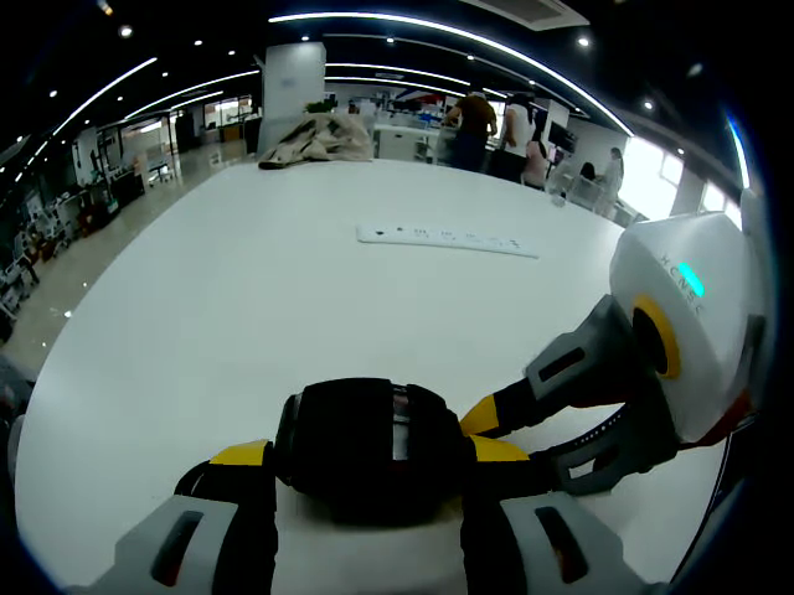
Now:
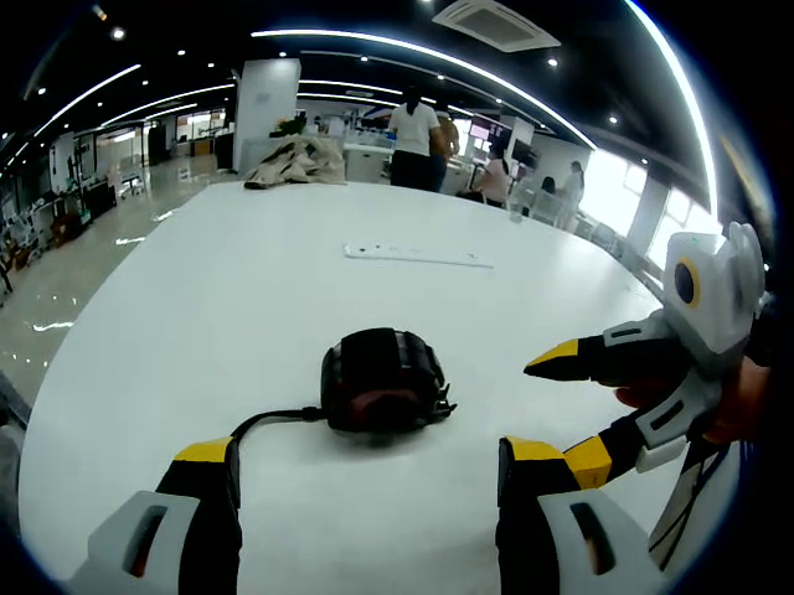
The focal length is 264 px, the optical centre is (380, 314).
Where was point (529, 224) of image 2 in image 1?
[571, 210]
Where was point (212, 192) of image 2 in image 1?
[227, 174]
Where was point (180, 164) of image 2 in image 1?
[210, 150]
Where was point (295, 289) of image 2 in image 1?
[290, 282]
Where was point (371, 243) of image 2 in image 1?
[393, 225]
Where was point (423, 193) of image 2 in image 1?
[456, 172]
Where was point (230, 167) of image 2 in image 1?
[257, 151]
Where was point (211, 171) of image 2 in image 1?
[242, 156]
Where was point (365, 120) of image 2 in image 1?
[397, 103]
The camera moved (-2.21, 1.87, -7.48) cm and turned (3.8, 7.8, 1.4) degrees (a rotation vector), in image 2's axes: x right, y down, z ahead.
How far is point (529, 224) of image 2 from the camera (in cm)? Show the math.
Same point in image 1: (571, 210)
Lens distortion: too large to triangulate
Depth by eye ≈ 98.1 cm
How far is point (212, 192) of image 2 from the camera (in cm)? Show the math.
Same point in image 1: (227, 174)
Lens distortion: too large to triangulate
Depth by eye ≈ 64.4 cm
